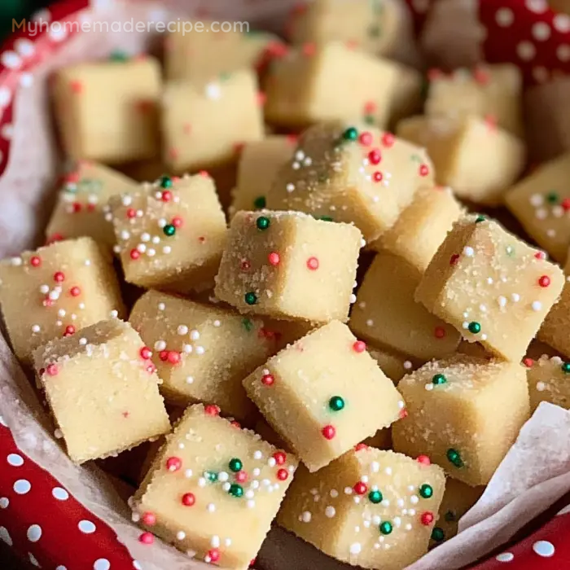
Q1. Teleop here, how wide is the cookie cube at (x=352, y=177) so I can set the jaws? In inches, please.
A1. 0.6

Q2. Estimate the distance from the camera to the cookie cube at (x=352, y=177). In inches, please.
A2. 5.5

